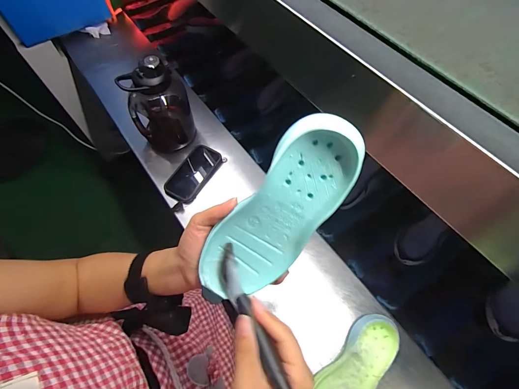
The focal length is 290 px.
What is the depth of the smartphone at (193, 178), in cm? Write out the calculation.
Edges: (213, 149), (173, 198)
Physical size across the line of sight ~ 15.8 cm
Apparent size = sqrt((213 - 173)**2 + (198 - 149)**2) = 63 px
Depth = focal length * physical size / apparent size = 290 * 15.8 / 63 = 72.7 cm
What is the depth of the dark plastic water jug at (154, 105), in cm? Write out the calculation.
Edges: (139, 60), (183, 148)
Physical size across the line of sight ~ 23.2 cm
Apparent size = sqrt((183 - 139)**2 + (148 - 60)**2) = 98 px
Depth = focal length * physical size / apparent size = 290 * 23.2 / 98 = 68.7 cm
